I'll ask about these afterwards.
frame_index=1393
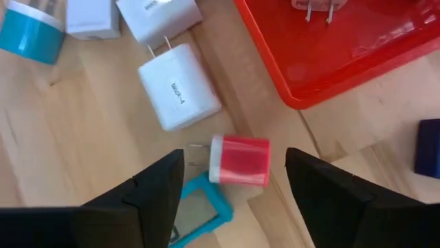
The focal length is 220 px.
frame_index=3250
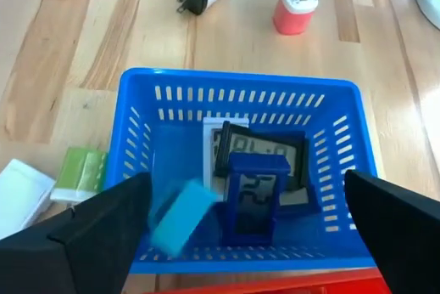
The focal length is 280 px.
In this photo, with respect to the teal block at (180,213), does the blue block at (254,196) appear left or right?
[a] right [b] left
a

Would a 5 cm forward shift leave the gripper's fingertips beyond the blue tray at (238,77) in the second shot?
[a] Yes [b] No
b

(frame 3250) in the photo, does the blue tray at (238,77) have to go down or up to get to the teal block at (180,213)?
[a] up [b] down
b

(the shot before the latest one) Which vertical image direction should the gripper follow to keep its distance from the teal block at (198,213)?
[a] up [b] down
a

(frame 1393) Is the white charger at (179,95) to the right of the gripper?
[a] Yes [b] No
b

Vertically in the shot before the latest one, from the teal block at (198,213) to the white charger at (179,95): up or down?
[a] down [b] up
b

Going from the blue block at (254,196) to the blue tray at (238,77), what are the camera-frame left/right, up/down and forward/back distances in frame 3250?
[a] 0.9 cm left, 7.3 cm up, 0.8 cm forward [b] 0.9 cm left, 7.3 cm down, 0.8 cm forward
a

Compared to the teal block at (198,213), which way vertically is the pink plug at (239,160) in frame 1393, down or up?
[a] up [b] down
a

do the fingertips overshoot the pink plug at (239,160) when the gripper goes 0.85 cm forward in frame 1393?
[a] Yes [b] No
b

